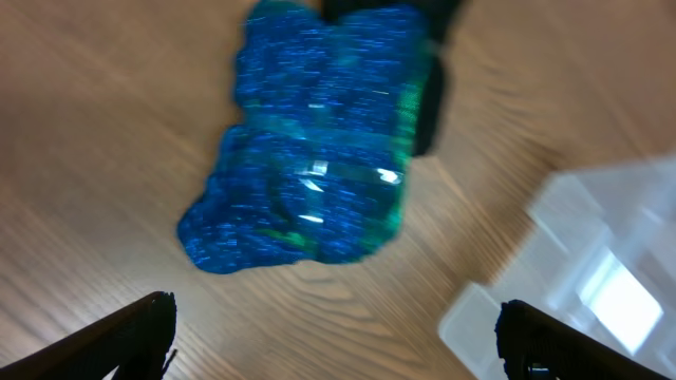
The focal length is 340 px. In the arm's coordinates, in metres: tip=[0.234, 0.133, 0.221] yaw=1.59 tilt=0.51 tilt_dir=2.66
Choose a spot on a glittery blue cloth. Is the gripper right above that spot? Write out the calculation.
Glittery blue cloth: pixel (299, 202)
Going straight down, the gripper lands at: (275, 227)
Error right in the picture: about 0.020 m
Error up in the picture: about 0.021 m
Picture right, in the arm's axes = (cos(yaw), sin(yaw)) = (cos(1.59), sin(1.59)) = (-0.019, 1.000)
Picture up, in the arm's axes = (-sin(yaw), cos(yaw)) = (-1.000, -0.019)
Move = error right * picture right + error up * picture up = 0.020 * (-0.019, 1.000) + 0.021 * (-1.000, -0.019) = (-0.021, 0.020) m
Target = tip + move = (0.234, 0.133) + (-0.021, 0.020) = (0.213, 0.153) m
Length of the move = sqrt((-0.021)^2 + 0.020^2) = 0.029 m
Lined up (within 0.02 m)? 0.029 >= 0.02, so no
